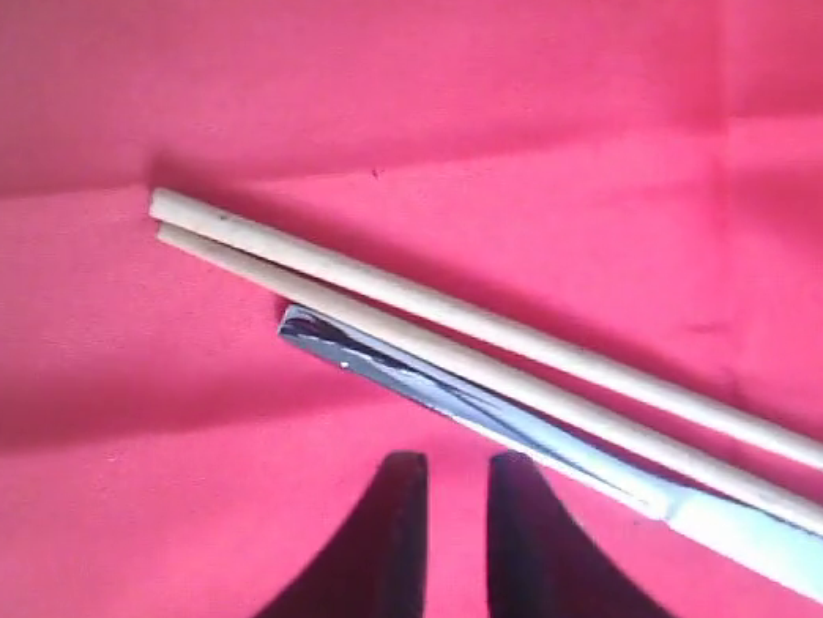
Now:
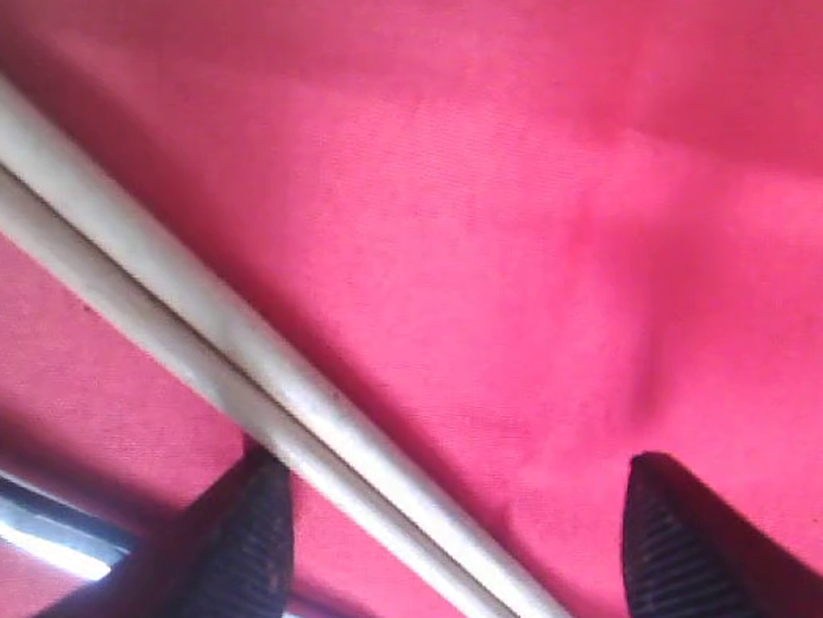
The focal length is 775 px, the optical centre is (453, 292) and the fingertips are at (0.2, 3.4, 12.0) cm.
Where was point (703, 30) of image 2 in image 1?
[759, 43]
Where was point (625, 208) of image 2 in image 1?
[749, 164]
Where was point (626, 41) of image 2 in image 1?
[710, 67]
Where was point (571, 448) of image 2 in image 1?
[770, 333]
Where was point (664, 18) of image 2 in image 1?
[730, 44]
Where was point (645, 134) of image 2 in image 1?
[744, 117]
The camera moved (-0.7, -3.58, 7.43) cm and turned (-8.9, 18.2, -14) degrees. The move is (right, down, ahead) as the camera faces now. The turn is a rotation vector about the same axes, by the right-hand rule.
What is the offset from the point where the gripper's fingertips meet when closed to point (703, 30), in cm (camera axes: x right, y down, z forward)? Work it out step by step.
Same point in image 1: (759, 43)
Lens distortion: small
With the camera's turn undone = (759, 43) rotated by (8.9, -18.2, 14) degrees = (572, -18)
Parallax in x = 572 − 703 = -131 px
Pixels from centre = 572 − 453 = 119 px
Depth = (focal length × move right − pixels from centre × move ahead) ÷ parallax = (775 × (-0.7) − 119 × 7.43) ÷ (-131) = (-542.5 − 884.17) ÷ (-131) = -1426.67 ÷ (-131) = 10.9 cm
Right of the camera = (x − centre x) × depth ÷ focal length = (703 − 453) × 10.9 ÷ 775 = 3.5 cm
Down from the camera = (y − centre y) × depth ÷ focal length = (30 − 292) × 10.9 ÷ 775 = -3.7 cm
From the fingertips = (right, down, depth) − fingertips = (3.5, -3.7, 10.9) − (0.2, 3.4, 12.0) = (3.3, -7.1, -1.1) cm
Would closing now pinch that exact spot? no
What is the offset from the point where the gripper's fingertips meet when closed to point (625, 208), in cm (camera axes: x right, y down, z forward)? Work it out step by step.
Same point in image 1: (749, 164)
Lens distortion: small
With the camera's turn undone = (749, 164) rotated by (8.9, -18.2, 14) degrees = (531, 95)
Parallax in y = 95 − 208 = -113 px
Pixels from centre = 95 − 292 = -197 px
Depth = (focal length × move down − pixels from centre × move ahead) ÷ parallax = (775 × (-3.58) − (-197) × 7.43) ÷ (-113) = (-2774.5 − (-1463.71)) ÷ (-113) = -1310.79 ÷ (-113) = 11.6 cm
Right of the camera = (x − centre x) × depth ÷ focal length = (625 − 453) × 11.6 ÷ 775 = 2.6 cm
Down from the camera = (y − centre y) × depth ÷ focal length = (208 − 292) × 11.6 ÷ 775 = -1.3 cm
From the fingertips = (right, down, depth) − fingertips = (2.6, -1.3, 11.6) − (0.2, 3.4, 12.0) = (2.4, -4.7, -0.4) cm
Would closing now pinch that exact spot? no
